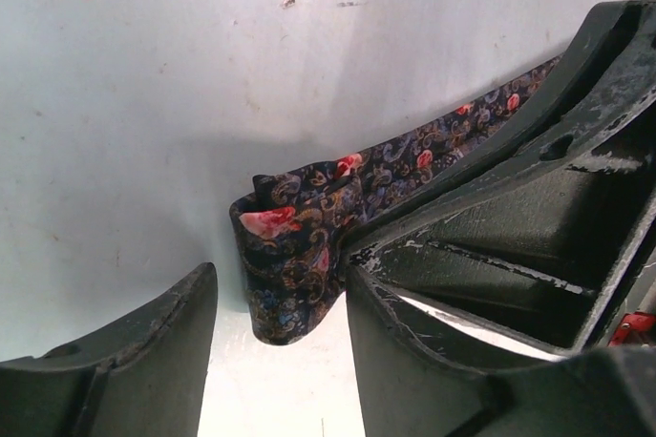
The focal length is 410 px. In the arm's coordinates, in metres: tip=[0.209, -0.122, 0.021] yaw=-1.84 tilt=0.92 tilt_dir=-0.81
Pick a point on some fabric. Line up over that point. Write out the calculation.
Fabric: pixel (308, 204)
Going straight down, the gripper lands at: (275, 273)
Gap right in the image ≈ 0.004 m
Gap up in the image ≈ 0.025 m
Image right, in the arm's axes = (cos(yaw), sin(yaw)) = (cos(-1.84), sin(-1.84)) = (-0.266, -0.964)
Image up, in the arm's axes = (-sin(yaw), cos(yaw)) = (0.964, -0.266)
Move = gap right × image right + gap up × image up = 0.004 × (-0.266, -0.964) + 0.025 × (0.964, -0.266) = (0.023, -0.011) m
Goal = tip + move = (0.209, -0.122) + (0.023, -0.011) = (0.232, -0.133) m
Length of the move = √(0.023² + (-0.011)²) = 0.025 m
Lined up before moving (within 0.02 m)? 0.025 ≥ 0.02, so no
